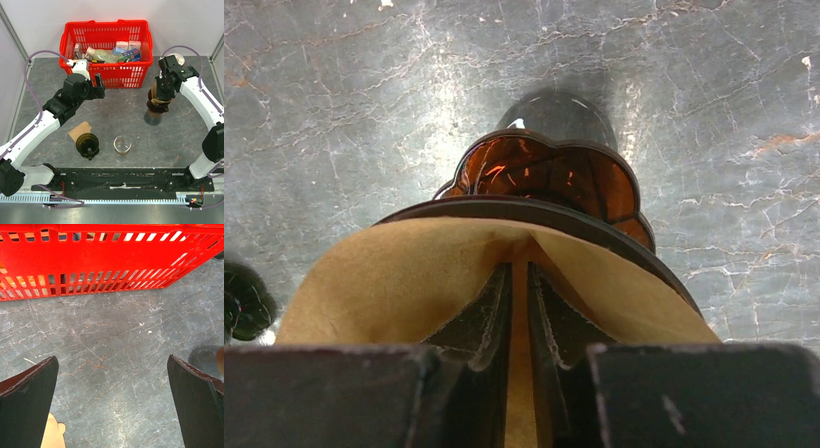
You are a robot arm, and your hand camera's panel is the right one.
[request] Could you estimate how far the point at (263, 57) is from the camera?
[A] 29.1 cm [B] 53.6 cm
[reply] [A] 29.1 cm
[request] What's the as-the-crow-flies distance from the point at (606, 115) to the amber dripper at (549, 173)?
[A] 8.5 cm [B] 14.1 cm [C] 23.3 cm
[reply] [B] 14.1 cm
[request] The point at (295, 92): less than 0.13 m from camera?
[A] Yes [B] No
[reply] [B] No
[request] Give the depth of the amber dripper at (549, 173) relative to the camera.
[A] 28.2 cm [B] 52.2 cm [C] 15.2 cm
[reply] [C] 15.2 cm
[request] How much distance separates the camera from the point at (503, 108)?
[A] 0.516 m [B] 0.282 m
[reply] [B] 0.282 m
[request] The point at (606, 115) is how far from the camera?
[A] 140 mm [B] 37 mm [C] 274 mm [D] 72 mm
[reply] [C] 274 mm
